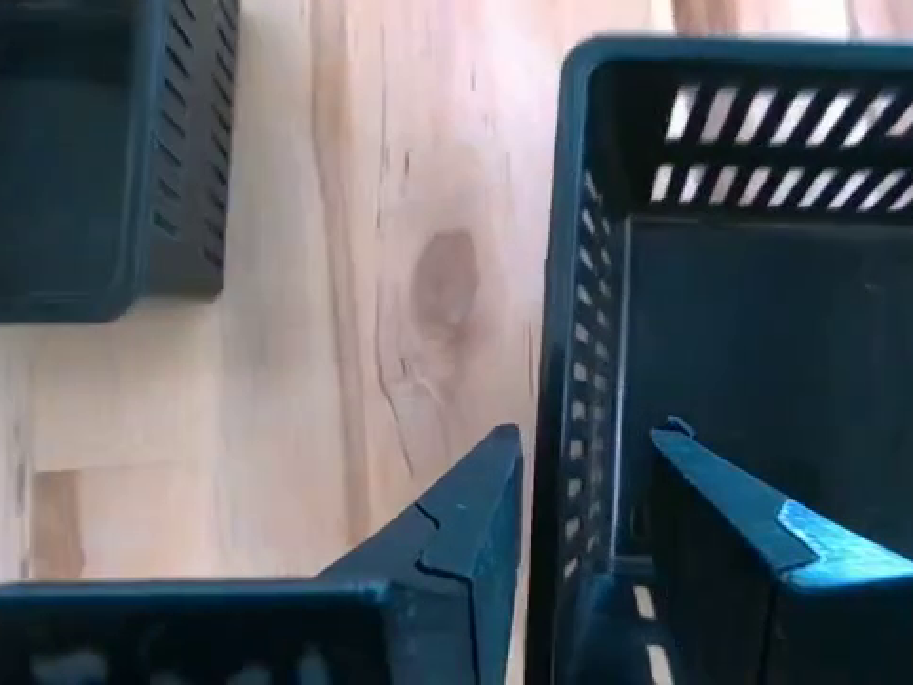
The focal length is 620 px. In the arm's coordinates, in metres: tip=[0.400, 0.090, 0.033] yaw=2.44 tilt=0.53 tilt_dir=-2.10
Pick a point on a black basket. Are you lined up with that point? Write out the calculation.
Black basket: pixel (69, 92)
Where the gripper would land: (588, 450)
Error right in the image ≈ -0.140 m
Error up in the image ≈ 0.096 m
Image right, in the arm's axes = (cos(yaw), sin(yaw)) = (cos(2.44), sin(2.44)) = (-0.764, 0.645)
Image up, in the arm's axes = (-sin(yaw), cos(yaw)) = (-0.645, -0.764)
Move = error right · image right + error up · image up = -0.140 · (-0.764, 0.645) + 0.096 · (-0.645, -0.764) = (0.045, -0.164) m
Goal = tip + move = (0.400, 0.090) + (0.045, -0.164) = (0.445, -0.074) m
Distance to move = √(0.045² + (-0.164)²) = 0.170 m
Lined up (within 0.02 m)? 0.170 ≥ 0.02, so no
